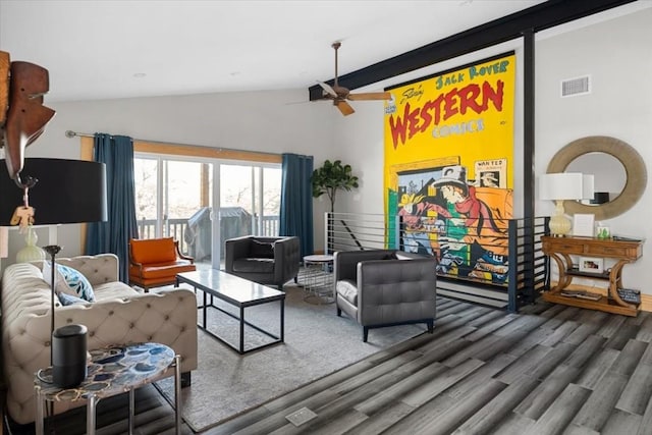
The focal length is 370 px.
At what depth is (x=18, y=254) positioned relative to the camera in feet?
12.6

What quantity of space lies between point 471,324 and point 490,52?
3762 mm

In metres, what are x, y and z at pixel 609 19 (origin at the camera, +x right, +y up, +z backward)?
(3.25, 2.26, -4.26)

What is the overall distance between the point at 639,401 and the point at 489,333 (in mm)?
1246

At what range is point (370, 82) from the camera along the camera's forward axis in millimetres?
6457

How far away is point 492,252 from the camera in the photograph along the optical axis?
5.23 m

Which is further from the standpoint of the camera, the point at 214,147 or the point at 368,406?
the point at 214,147

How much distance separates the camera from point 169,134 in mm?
5719

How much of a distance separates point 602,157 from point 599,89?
80cm

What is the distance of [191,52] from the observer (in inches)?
157

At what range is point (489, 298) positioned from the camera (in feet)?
15.3

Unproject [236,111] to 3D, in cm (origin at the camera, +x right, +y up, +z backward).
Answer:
(-155, 184, -647)

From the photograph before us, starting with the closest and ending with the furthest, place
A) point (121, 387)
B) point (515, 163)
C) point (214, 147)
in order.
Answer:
point (121, 387) → point (515, 163) → point (214, 147)

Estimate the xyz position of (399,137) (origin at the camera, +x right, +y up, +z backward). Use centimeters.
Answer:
(129, 140, -650)

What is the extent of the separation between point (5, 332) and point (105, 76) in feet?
10.4

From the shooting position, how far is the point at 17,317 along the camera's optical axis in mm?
1875

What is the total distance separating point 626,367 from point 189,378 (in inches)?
124

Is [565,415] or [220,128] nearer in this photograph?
[565,415]

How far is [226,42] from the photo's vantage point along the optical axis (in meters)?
3.96

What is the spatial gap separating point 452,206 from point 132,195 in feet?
15.5

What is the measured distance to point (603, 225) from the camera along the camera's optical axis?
4.34 m

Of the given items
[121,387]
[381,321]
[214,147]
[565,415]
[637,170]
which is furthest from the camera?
[214,147]

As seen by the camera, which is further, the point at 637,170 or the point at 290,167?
the point at 290,167
